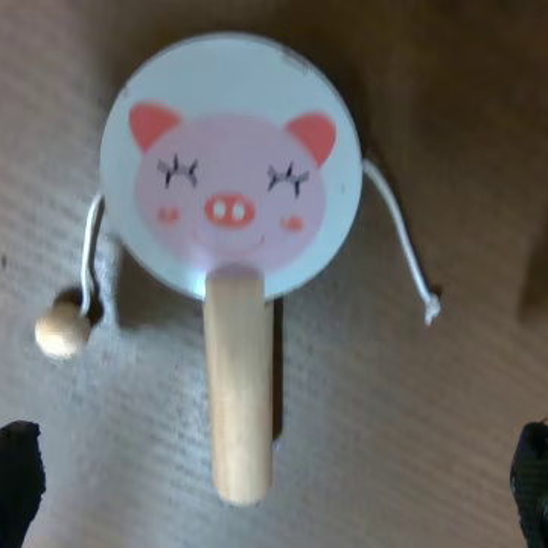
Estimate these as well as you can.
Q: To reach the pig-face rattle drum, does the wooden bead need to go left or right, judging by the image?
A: right
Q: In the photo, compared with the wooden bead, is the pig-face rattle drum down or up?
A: up
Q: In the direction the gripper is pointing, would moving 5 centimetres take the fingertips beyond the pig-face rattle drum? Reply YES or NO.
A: YES
